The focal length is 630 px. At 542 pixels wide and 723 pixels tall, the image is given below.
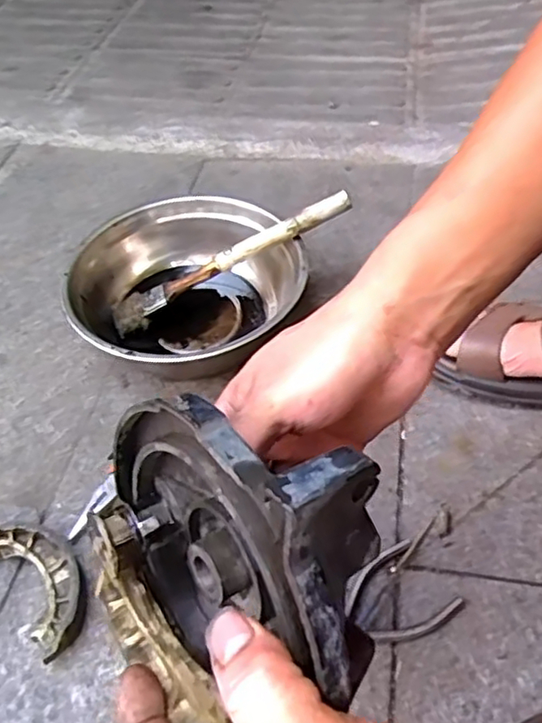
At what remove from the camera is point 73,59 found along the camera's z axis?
3.613ft

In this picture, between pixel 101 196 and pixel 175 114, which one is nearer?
pixel 101 196

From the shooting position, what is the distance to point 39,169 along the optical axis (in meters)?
0.890

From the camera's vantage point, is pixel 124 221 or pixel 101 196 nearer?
pixel 124 221

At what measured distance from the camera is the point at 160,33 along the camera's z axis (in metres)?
1.169

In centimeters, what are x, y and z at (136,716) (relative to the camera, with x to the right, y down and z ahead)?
(-5.5, 14.4, 26.6)

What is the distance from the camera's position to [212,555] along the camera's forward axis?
0.267m

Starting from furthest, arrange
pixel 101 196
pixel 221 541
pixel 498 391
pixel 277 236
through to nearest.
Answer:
1. pixel 101 196
2. pixel 277 236
3. pixel 498 391
4. pixel 221 541

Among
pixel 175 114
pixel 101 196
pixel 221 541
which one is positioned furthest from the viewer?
pixel 175 114

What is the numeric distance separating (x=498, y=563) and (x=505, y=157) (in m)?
0.332

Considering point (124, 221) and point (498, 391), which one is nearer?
point (498, 391)

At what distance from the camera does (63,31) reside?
1159 mm

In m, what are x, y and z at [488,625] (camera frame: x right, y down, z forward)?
(0.156, 0.189, 0.480)

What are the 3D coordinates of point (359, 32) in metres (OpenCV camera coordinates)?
(0.166, -0.620, 1.157)

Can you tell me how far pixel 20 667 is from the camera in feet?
1.559

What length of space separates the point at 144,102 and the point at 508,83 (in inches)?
31.05

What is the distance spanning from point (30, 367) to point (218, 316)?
0.208 metres

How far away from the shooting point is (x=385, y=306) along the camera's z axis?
0.295m

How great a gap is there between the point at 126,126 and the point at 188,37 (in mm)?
353

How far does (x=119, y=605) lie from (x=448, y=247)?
22.9 cm

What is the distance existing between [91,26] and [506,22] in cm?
77.5

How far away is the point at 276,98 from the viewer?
989mm

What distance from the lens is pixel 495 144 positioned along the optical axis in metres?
0.310
